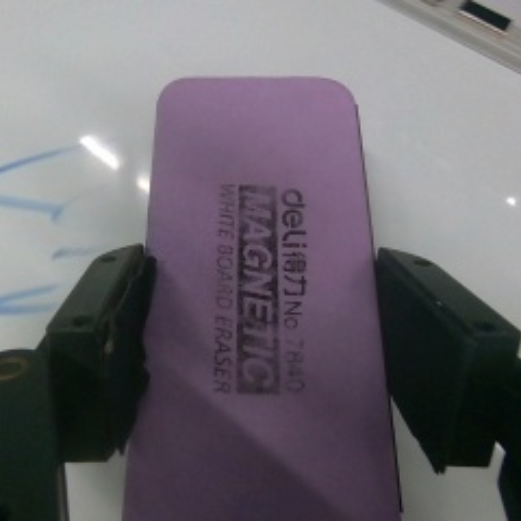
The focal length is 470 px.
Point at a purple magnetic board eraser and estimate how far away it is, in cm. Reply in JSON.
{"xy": [261, 443], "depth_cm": 8.0}
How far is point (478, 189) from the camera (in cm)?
14.4
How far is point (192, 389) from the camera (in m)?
0.084
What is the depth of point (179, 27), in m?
0.163
